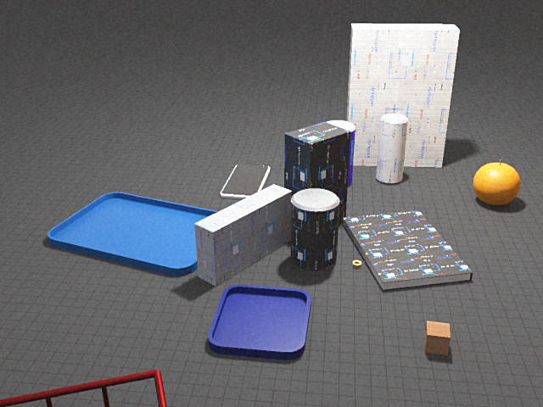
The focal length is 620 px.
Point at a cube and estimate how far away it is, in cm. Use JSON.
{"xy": [437, 337], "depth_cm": 77.2}
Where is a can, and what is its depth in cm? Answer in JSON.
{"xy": [314, 229], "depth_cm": 91.9}
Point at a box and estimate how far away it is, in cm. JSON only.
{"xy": [243, 234], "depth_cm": 93.2}
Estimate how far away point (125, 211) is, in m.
1.131
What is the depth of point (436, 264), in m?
0.944
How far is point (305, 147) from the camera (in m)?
0.984
